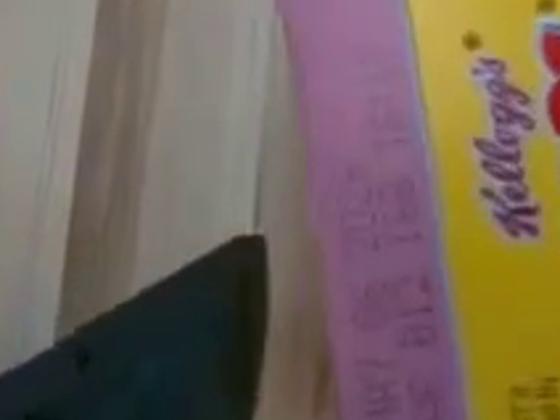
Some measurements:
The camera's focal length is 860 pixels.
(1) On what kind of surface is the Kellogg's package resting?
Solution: A wooden surface
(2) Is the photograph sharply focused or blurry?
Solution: It is blurry.
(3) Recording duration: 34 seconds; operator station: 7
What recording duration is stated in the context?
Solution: 34 seconds
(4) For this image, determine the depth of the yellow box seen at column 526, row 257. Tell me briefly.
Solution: Estimated at 8.4 centimeters.
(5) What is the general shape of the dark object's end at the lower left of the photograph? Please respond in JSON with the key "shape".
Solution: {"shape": "tapered"}
